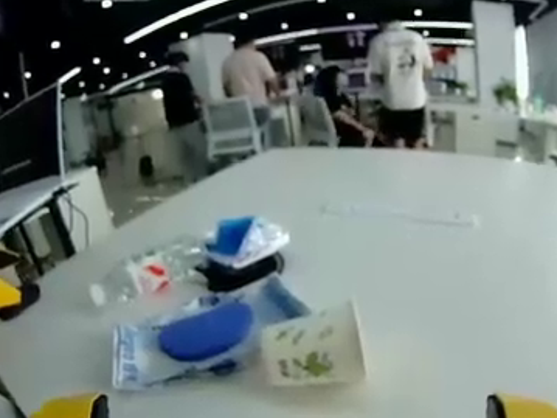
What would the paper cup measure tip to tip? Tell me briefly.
My estimate is 7.9 cm.

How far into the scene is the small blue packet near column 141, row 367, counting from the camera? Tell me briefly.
Looks like 29.8 cm.

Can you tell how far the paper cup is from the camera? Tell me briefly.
24.8 cm, roughly.

